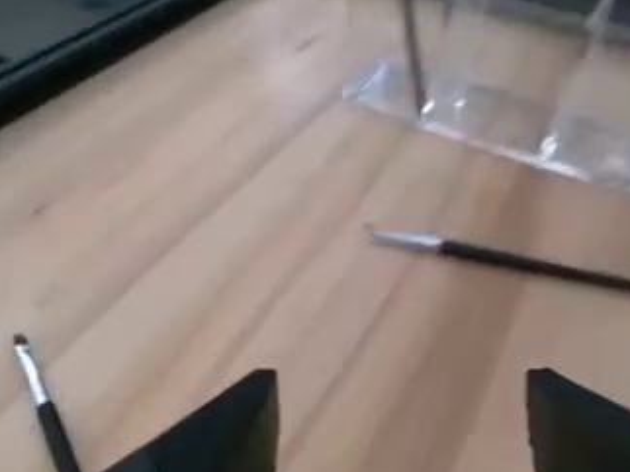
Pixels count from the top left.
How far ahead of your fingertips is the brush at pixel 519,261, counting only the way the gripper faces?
176mm more.
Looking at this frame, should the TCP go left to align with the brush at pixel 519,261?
No
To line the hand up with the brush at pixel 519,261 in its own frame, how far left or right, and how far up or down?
It's 66mm right and 29mm down in the gripper's frame.
